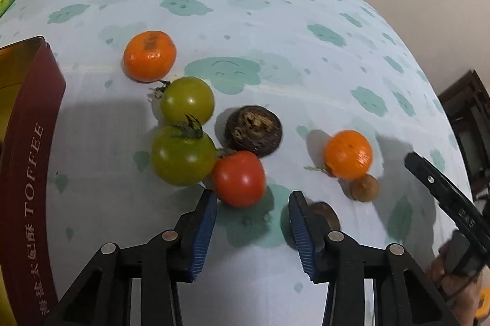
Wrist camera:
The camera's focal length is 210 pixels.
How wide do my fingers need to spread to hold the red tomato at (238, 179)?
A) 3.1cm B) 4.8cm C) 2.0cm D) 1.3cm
A) 3.1cm

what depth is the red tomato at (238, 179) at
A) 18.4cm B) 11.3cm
B) 11.3cm

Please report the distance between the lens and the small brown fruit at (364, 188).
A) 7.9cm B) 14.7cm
B) 14.7cm

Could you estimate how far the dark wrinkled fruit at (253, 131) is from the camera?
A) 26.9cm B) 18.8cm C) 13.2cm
C) 13.2cm

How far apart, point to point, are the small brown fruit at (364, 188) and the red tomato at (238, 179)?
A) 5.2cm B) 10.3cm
B) 10.3cm

